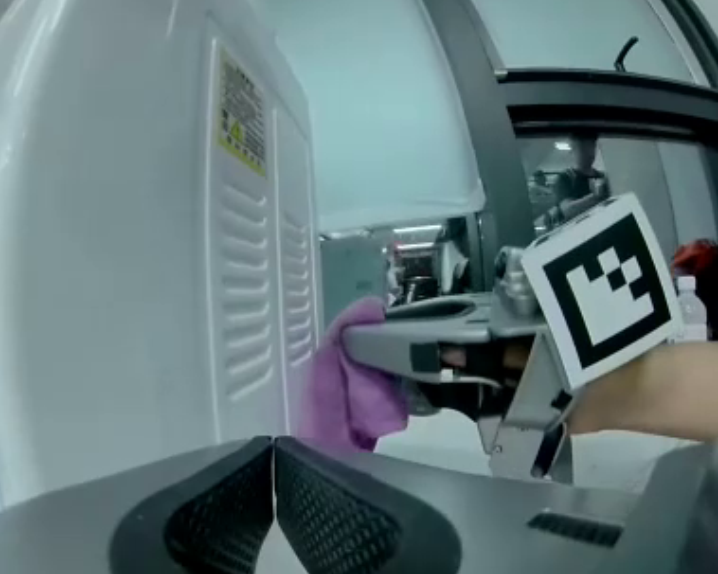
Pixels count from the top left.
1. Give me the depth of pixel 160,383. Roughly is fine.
Estimated at 8 centimeters.
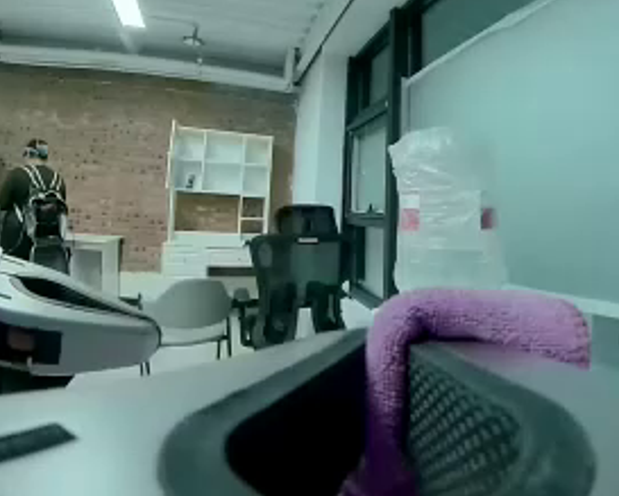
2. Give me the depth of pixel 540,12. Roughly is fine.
Estimated at 92 centimeters.
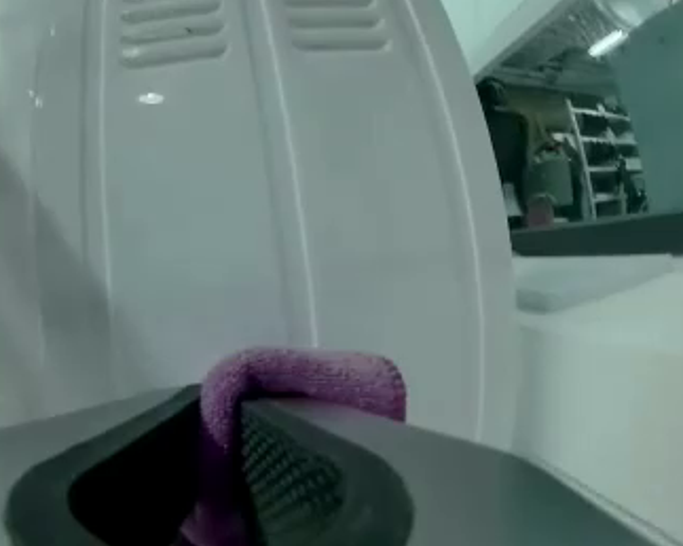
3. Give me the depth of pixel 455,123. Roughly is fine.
Estimated at 15 centimeters.
